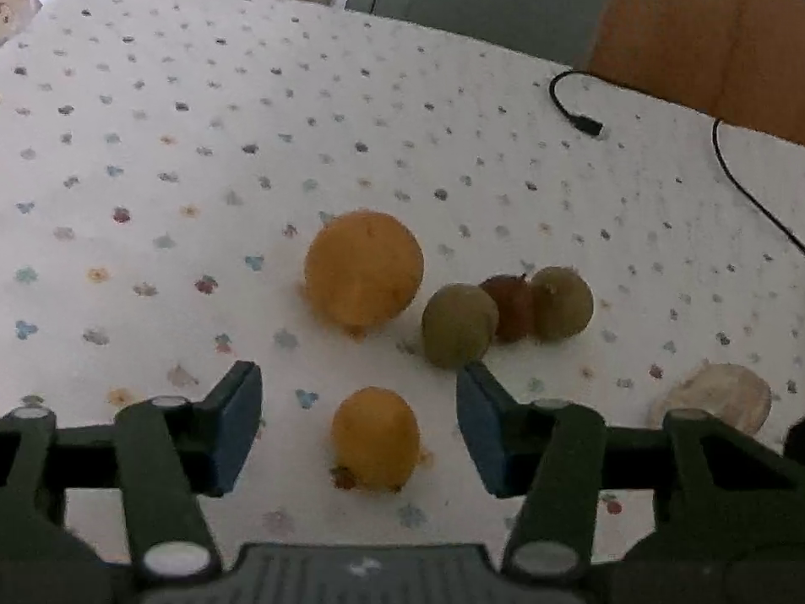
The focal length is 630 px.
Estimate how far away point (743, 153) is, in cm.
47.3
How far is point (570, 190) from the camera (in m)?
0.325
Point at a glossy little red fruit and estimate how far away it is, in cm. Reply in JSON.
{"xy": [509, 307], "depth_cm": 21.7}
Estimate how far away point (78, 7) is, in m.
0.349
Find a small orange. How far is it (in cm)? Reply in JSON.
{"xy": [376, 438], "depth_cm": 15.8}
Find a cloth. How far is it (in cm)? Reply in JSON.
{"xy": [116, 170], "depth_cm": 23.9}
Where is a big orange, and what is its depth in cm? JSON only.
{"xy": [363, 271], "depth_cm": 19.5}
